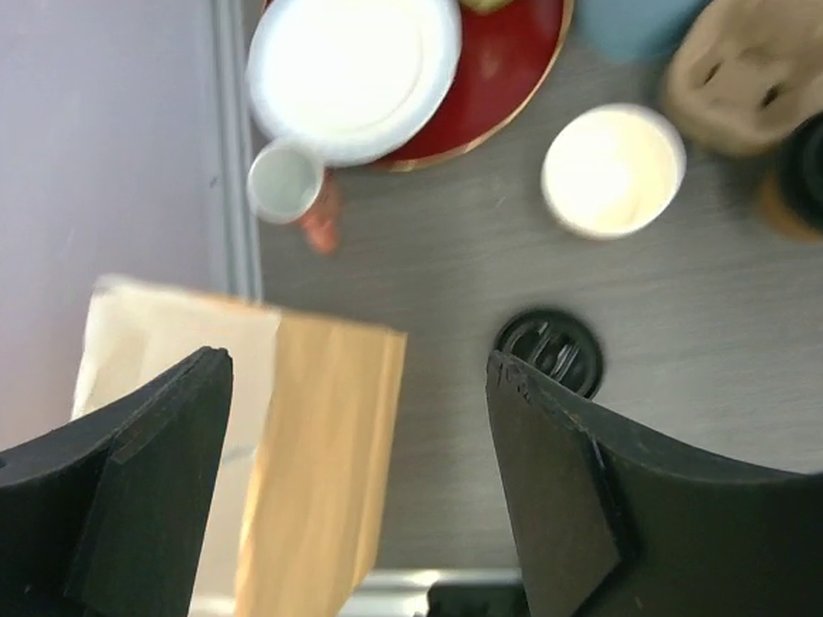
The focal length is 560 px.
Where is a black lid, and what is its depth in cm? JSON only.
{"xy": [544, 336], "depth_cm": 44.1}
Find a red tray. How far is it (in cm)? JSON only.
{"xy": [512, 46], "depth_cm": 50.3}
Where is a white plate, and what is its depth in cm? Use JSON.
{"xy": [355, 50], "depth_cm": 54.1}
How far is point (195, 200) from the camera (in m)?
0.60
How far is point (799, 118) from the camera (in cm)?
38.5
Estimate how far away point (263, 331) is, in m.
0.27
